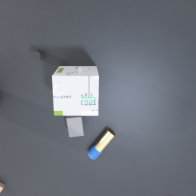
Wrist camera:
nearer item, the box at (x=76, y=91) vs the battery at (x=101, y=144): The box
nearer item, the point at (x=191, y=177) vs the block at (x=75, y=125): The block at (x=75, y=125)
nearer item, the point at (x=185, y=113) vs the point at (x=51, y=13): The point at (x=51, y=13)
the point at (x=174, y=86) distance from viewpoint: 42.1cm
